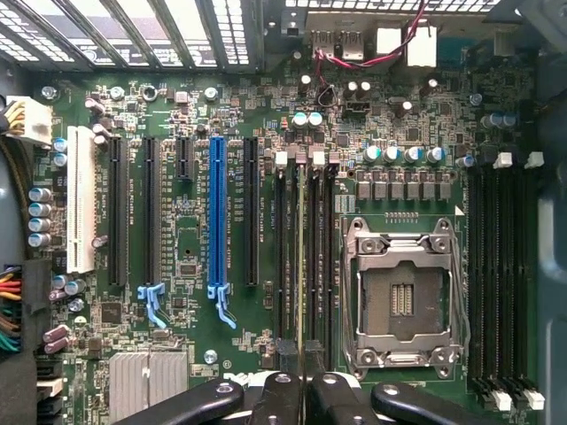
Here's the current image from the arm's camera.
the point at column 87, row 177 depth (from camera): 8.3 in
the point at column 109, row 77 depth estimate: 8.6 in
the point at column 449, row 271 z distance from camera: 8.6 in
